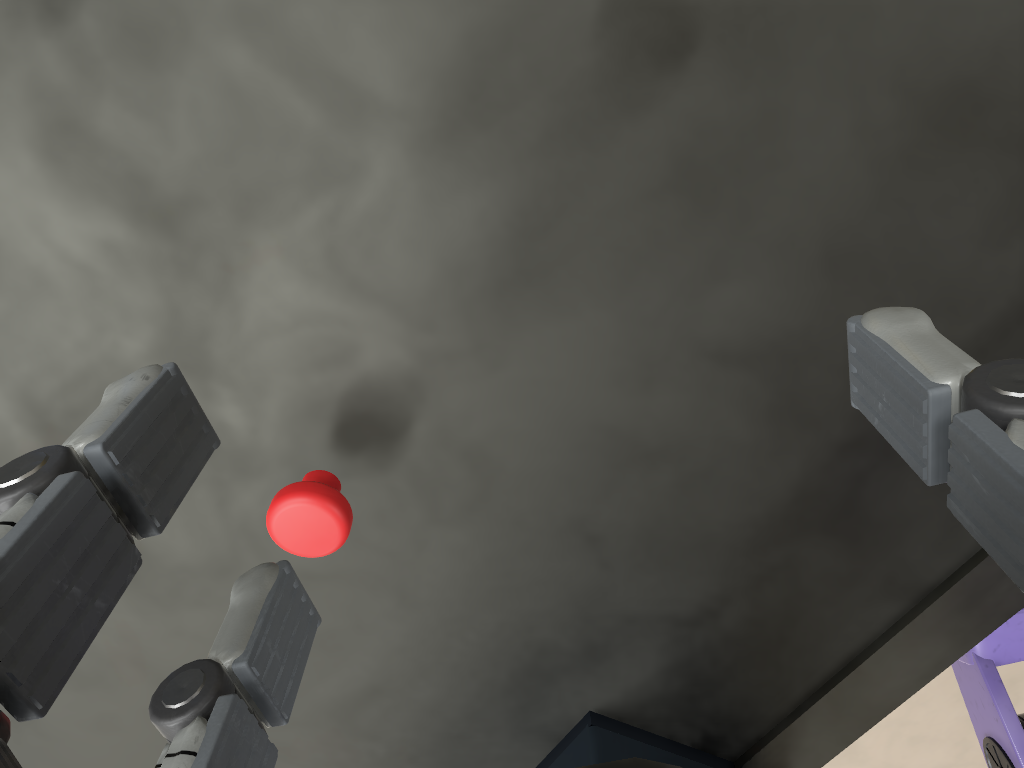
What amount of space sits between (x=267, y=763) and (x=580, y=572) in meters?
0.20

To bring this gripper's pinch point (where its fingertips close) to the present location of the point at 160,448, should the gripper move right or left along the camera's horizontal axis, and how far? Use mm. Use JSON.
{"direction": "left", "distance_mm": 69}

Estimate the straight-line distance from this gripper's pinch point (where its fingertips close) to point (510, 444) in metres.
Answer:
0.14

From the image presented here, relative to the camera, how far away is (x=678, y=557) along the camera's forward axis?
0.33 meters

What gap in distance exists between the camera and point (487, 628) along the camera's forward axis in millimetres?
347

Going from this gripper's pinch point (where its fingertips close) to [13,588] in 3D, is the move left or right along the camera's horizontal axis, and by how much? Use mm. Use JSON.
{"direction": "left", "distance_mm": 71}

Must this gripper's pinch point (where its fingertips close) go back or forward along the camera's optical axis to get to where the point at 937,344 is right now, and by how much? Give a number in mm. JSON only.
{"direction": "back", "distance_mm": 29}

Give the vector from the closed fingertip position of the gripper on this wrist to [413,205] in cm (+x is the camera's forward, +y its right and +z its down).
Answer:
(9.1, -3.9, -7.1)

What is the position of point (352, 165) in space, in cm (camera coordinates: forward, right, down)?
(23.8, -5.2, -7.2)

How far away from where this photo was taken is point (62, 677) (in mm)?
100

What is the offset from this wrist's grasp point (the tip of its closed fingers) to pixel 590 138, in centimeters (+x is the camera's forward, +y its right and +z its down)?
(8.1, 2.0, -9.0)

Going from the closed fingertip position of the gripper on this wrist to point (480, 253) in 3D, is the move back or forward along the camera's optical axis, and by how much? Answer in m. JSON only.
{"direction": "forward", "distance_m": 0.100}

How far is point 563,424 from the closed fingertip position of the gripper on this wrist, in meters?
0.14

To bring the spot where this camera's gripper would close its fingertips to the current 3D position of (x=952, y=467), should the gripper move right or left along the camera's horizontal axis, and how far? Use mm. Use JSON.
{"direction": "right", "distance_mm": 64}

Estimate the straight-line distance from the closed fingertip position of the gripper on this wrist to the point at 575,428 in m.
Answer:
0.14

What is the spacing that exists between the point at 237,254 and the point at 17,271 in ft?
0.26

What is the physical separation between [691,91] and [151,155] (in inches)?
6.88

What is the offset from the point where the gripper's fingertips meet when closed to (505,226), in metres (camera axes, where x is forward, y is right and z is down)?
(0.095, -0.008, -0.065)

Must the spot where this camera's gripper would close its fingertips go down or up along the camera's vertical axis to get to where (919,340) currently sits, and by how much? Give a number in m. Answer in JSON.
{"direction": "up", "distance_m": 0.018}

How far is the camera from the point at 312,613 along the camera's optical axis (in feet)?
0.57
